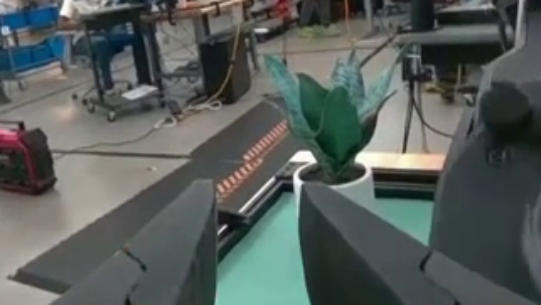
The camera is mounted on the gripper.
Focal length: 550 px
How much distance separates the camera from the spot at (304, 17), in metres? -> 5.55 metres
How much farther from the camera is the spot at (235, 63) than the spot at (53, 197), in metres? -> 1.44 metres
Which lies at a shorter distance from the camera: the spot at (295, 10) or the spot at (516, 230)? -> The spot at (516, 230)
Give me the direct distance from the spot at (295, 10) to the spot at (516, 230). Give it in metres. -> 5.60 metres
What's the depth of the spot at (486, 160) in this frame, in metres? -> 0.17 metres
